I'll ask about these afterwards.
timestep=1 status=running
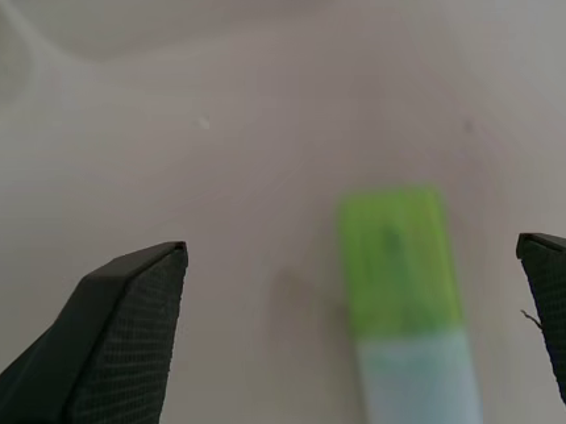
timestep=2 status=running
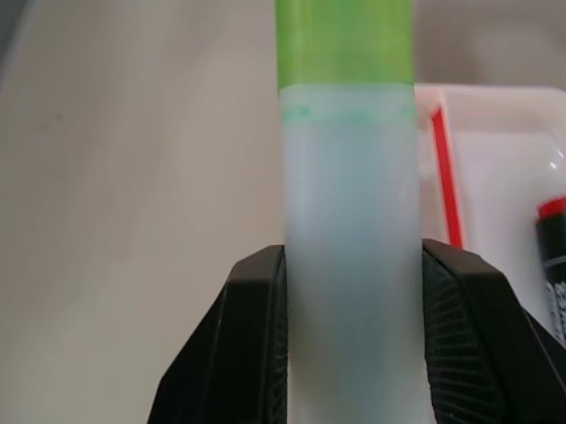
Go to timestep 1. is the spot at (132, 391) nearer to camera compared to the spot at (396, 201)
yes
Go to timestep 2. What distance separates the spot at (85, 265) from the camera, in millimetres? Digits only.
166
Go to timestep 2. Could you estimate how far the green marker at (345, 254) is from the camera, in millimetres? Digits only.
88
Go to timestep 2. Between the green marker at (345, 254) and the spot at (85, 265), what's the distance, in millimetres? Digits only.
107
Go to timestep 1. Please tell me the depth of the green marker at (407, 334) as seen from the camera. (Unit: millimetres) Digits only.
115
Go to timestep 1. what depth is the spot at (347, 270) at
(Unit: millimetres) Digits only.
121
